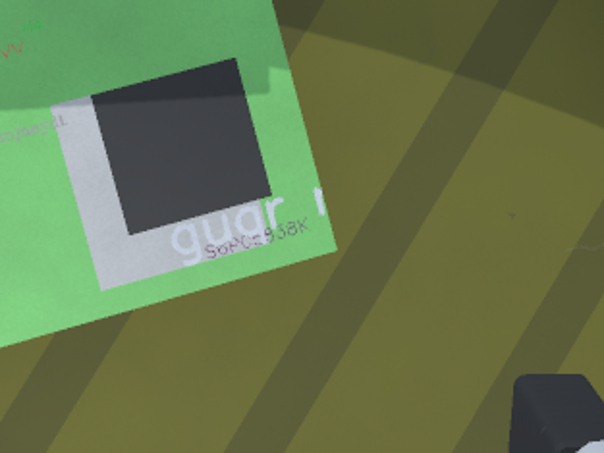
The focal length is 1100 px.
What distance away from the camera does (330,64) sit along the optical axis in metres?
0.318

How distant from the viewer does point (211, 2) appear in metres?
0.275

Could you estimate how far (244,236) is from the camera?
0.919 feet

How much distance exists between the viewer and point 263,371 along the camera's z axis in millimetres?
319

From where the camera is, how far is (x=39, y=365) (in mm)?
305

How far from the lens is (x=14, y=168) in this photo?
10.51 inches

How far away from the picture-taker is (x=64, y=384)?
1.007 ft
